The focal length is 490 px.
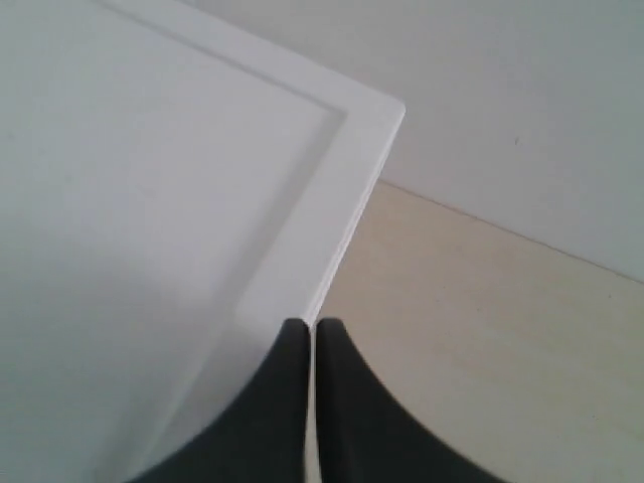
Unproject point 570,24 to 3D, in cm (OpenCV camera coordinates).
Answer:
(16.1, -12.6, 32.3)

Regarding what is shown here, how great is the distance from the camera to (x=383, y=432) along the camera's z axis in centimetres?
7.2

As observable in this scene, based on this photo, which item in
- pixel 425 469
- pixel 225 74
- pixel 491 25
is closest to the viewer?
pixel 425 469

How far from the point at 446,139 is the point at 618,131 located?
0.125 meters

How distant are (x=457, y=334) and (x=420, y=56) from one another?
0.751ft

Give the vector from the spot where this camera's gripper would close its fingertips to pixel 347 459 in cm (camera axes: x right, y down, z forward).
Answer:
(0.4, -0.1, -5.6)

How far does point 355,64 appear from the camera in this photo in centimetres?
39.2

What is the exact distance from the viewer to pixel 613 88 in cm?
34.8

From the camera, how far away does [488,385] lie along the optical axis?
399 mm

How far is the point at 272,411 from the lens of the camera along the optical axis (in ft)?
0.253

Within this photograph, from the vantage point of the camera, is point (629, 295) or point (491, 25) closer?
point (491, 25)

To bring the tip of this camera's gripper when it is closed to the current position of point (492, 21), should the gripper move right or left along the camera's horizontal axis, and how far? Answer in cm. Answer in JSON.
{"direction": "right", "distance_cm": 11.6}

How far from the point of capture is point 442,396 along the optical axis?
38.5 centimetres

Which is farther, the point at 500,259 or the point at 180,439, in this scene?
the point at 500,259

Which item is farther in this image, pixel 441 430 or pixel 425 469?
pixel 441 430

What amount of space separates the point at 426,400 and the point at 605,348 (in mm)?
184

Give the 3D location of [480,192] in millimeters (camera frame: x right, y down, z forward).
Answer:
(148, -25, 460)

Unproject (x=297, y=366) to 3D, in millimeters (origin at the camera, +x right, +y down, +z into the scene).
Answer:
(-4, 27, 91)

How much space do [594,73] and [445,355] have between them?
23.7 cm

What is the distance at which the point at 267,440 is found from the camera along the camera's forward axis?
0.225 ft

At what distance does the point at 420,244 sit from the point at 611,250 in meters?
0.176

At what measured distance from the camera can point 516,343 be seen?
1.407ft

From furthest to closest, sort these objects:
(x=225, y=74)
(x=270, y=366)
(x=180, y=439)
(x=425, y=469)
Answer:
(x=225, y=74)
(x=180, y=439)
(x=270, y=366)
(x=425, y=469)

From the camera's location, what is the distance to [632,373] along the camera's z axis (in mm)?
433

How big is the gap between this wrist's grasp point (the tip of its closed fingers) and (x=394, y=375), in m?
0.289

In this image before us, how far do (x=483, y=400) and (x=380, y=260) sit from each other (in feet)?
0.467

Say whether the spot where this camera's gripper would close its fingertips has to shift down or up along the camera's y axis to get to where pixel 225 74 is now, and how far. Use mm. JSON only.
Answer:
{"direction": "up", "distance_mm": 89}
